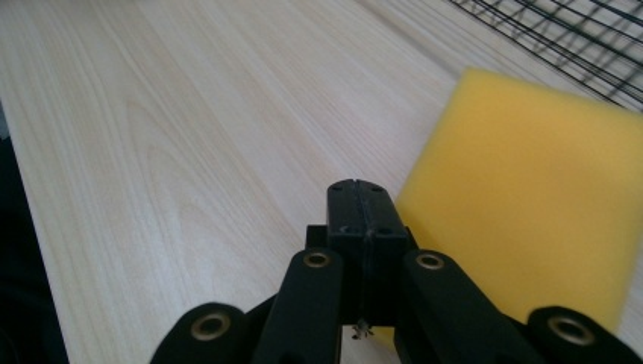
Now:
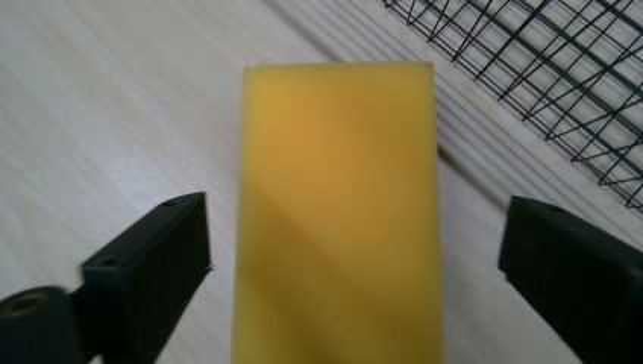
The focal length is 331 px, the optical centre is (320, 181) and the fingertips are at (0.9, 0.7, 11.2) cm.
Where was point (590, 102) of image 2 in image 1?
out of view
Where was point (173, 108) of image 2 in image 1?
[324, 120]
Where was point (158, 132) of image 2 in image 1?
[319, 153]
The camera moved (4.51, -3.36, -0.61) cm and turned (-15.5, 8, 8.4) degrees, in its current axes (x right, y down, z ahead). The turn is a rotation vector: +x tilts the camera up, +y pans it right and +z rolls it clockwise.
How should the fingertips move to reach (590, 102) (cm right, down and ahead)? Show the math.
Same point in image 1: out of view, so can't triangulate
Depth by eye ≈ 14.0 cm
Right of the camera = (x - centre x) * depth / focal length = (590 - 320) * 14.0 / 331 = 11.4 cm
Down from the camera = (y - centre y) * depth / focal length = (102 - 181) * 14.0 / 331 = -3.3 cm
Offset = (right, down, depth) - fingertips = (11.4, -3.3, 14.0) - (0.9, 0.7, 11.2) = (10.5, -4.0, 2.8) cm
Would the fingertips close on that exact spot? no
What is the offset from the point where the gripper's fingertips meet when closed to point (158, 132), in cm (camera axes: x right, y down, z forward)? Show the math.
Same point in image 1: (319, 153)
Lens distortion: small
With the camera's turn undone = (319, 153) rotated by (15.5, -8, -8.4) degrees = (259, 62)
Disparity in x = 259 - 158 = 101 px
Pixels from centre = 259 - 320 = -61 px
Depth = (focal length * move right - pixels from centre * move ahead) / disparity = (331 * 4.51 - (-61) * (-0.61)) / 101 = (1492.81 - 37.21) / 101 = 1455.6 / 101 = 14.4 cm
Right of the camera = (x - centre x) * depth / focal length = (158 - 320) * 14.4 / 331 = -7.0 cm
Down from the camera = (y - centre y) * depth / focal length = (132 - 181) * 14.4 / 331 = -2.1 cm
Offset = (right, down, depth) - fingertips = (-7.0, -2.1, 14.4) - (0.9, 0.7, 11.2) = (-7.9, -2.8, 3.2) cm
Would the fingertips close on that exact spot? no
